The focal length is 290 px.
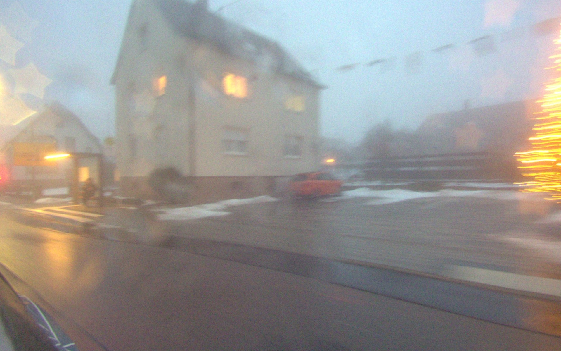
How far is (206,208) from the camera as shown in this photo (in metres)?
12.0

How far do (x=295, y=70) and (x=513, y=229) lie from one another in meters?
7.96

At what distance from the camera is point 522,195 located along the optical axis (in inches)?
481

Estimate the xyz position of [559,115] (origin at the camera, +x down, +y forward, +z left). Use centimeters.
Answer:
(-121, 617, -600)

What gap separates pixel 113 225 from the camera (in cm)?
928

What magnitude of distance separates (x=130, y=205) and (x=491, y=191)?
16.6 meters

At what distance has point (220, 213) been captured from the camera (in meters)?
11.4

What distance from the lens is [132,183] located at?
1734 centimetres

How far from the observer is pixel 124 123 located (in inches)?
697

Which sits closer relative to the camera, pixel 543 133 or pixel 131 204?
pixel 543 133

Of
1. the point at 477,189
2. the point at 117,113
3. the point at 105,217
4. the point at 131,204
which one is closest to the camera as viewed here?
the point at 105,217

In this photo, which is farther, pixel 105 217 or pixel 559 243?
pixel 105 217

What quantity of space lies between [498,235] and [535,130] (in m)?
2.24

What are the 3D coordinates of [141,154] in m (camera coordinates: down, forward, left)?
(-1.07, 16.05, 7.42)

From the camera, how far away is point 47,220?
1133 centimetres

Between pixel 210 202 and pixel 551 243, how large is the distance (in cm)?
1170

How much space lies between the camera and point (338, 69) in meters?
1.27

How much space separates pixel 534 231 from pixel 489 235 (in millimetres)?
1030

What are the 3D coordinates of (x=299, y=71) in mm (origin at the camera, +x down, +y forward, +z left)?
(-390, 1137, -90)

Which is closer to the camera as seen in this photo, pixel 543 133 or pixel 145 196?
pixel 543 133

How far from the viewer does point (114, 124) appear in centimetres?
1861

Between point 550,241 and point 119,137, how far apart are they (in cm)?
2012

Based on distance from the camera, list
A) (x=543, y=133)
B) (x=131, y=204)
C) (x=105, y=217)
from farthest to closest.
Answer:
(x=131, y=204) → (x=105, y=217) → (x=543, y=133)
